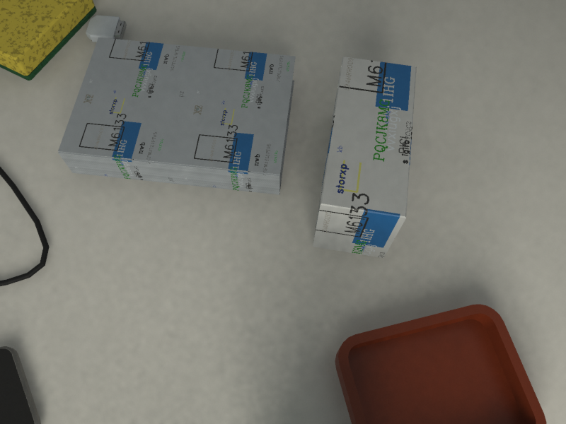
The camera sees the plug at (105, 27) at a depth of 517 millimeters.
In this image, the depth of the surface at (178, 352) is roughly 390 millimeters.
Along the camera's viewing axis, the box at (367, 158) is 371 millimeters out.
